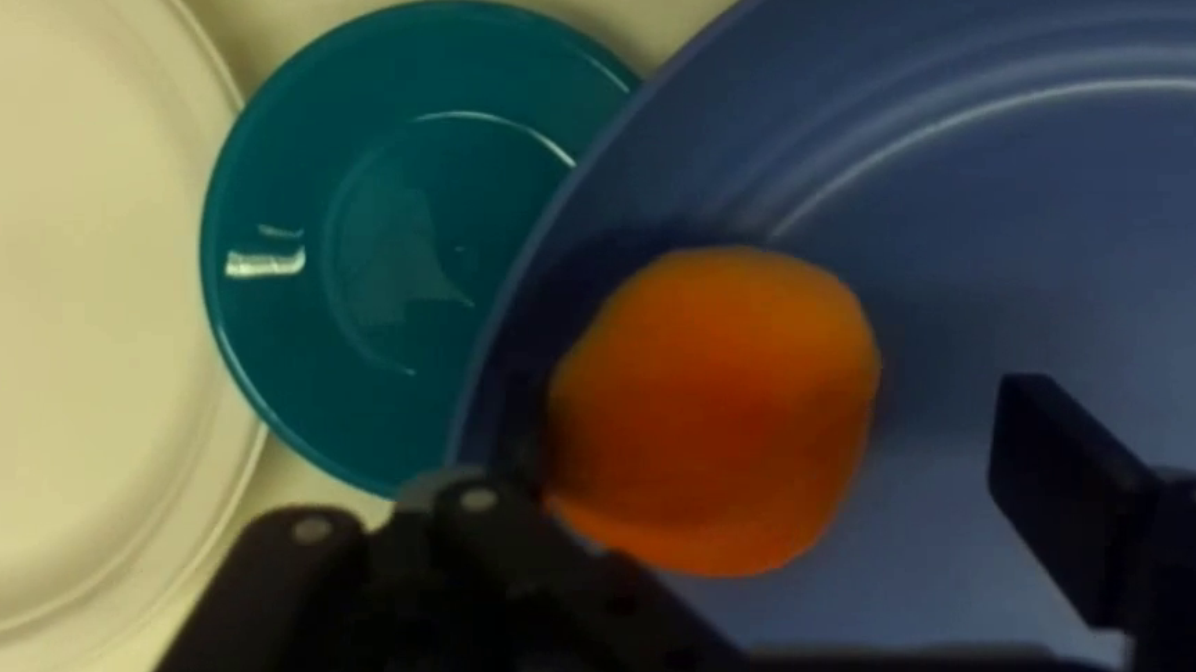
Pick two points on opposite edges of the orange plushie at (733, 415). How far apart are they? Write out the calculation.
Real size ≈ 5.0 cm
Edge pixels: (553, 370), (865, 448)
Apparent size = √((865 - 553)² + (448 - 370)²) = 322 px
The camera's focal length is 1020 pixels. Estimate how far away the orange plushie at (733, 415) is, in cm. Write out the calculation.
Depth = focal length × real size / apparent size = 1020 × 5.0 / 322 = 15.8 cm
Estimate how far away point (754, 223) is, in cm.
18.8
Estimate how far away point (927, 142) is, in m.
0.188
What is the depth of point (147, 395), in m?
0.223
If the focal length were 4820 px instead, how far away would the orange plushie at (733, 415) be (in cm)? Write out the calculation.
Depth = focal length × real size / apparent size = 4820 × 5.0 / 322 = 74.8 cm
